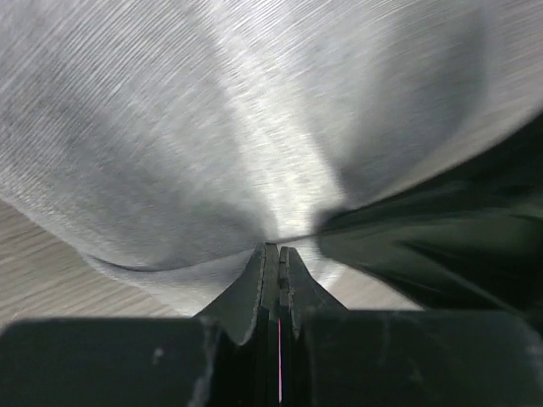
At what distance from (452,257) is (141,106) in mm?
115

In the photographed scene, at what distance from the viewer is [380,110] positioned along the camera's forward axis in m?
0.155

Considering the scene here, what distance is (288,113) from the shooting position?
13.3cm

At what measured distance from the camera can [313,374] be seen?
33 mm

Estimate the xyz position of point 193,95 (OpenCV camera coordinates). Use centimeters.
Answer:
(-2.3, -3.2, 11.5)

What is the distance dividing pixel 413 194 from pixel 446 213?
0.020 m

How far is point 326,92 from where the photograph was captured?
13.7 cm

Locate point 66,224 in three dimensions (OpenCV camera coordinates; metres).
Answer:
(-0.059, 0.006, 0.113)

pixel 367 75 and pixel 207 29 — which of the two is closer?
pixel 207 29

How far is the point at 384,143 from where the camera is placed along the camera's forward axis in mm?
167

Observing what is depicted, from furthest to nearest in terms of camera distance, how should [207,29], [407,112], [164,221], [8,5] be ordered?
1. [407,112]
2. [164,221]
3. [207,29]
4. [8,5]

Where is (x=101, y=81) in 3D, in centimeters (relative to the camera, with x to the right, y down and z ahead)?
(-4.4, -3.1, 10.1)

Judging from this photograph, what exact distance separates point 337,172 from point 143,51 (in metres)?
0.088

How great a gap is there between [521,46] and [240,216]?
0.155m

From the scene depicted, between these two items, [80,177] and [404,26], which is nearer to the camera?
[80,177]

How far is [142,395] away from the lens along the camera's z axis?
0.030 meters

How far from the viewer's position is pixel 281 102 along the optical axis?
0.130 metres

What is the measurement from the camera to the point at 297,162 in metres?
0.145

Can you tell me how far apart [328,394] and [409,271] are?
0.432 feet

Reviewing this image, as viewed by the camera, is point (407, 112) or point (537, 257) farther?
point (407, 112)

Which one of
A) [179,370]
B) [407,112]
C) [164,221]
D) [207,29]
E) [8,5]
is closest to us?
[179,370]

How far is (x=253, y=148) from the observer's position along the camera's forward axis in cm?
13.3

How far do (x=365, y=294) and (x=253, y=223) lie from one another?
0.357 feet
